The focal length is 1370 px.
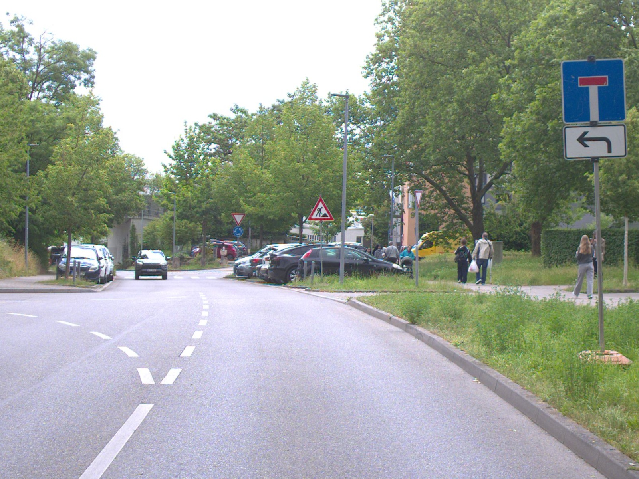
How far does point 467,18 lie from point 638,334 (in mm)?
57023

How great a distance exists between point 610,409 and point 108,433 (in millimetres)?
3657

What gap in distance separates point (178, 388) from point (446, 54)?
199 ft

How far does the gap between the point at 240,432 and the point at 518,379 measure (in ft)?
11.3

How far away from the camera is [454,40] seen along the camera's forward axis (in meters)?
69.4

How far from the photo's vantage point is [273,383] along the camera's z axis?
13333 mm

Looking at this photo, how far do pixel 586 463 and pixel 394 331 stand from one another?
39.5 ft

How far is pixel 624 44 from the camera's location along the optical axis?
5213 centimetres

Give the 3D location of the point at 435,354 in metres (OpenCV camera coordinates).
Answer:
(1.42, 1.41, 16.82)

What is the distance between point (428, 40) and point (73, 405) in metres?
60.8

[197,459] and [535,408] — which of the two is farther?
[535,408]

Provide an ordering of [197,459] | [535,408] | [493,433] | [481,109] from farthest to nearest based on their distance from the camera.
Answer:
[481,109]
[535,408]
[493,433]
[197,459]

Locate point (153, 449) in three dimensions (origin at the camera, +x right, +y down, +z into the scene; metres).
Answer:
(-1.12, 1.41, 9.25)

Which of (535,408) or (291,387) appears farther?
(291,387)

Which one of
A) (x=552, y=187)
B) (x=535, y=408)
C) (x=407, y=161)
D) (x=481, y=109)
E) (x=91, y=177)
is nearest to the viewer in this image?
(x=535, y=408)

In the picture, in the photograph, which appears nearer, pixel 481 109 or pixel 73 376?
pixel 73 376

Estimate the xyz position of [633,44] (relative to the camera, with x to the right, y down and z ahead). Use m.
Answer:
(12.08, -7.45, 52.69)

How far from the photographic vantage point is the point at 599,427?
9.40m

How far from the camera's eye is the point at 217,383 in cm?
1314

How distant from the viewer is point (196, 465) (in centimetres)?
864

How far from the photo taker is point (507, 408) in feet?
38.3

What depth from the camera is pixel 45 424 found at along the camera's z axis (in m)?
10.3

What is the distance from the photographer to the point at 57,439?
31.5 feet
